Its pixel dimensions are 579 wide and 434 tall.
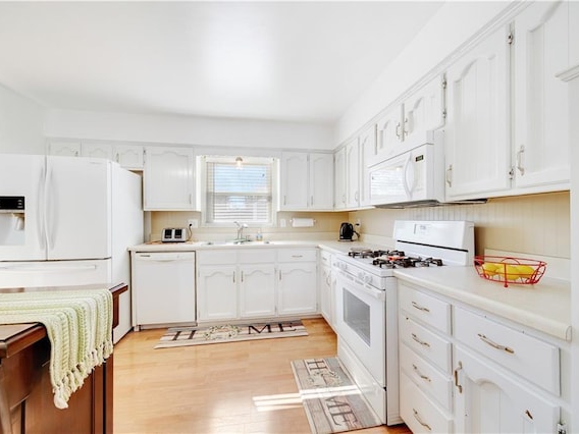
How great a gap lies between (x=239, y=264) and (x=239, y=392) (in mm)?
1409

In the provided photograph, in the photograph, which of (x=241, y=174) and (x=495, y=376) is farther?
(x=241, y=174)

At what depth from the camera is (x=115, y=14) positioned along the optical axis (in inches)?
66.3

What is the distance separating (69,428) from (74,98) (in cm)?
318

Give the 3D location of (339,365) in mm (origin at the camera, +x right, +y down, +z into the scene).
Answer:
(424, 1248, 2244)

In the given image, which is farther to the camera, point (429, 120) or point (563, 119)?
point (429, 120)

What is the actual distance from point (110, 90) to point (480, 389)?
3.59 meters

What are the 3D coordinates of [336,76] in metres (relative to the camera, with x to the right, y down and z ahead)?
(0.43, -1.28, 2.45)

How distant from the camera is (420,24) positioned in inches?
69.7

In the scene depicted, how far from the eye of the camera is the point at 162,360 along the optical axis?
2.38 m

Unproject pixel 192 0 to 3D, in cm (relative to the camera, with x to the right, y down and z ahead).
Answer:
(-57, -126, 156)

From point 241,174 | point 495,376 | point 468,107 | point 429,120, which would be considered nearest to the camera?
point 495,376

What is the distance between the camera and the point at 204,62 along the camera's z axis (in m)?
2.20

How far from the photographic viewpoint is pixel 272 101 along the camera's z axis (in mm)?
2923

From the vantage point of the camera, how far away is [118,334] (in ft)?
8.93

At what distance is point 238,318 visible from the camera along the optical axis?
10.2 ft

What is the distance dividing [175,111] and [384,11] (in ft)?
8.17

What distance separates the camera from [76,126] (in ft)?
10.4

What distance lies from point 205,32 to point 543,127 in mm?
1994

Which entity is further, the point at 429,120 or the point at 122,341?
the point at 122,341

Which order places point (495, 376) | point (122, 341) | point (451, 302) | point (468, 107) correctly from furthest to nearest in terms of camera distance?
point (122, 341), point (468, 107), point (451, 302), point (495, 376)

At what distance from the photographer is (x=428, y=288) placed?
1.33 metres

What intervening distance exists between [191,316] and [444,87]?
315cm
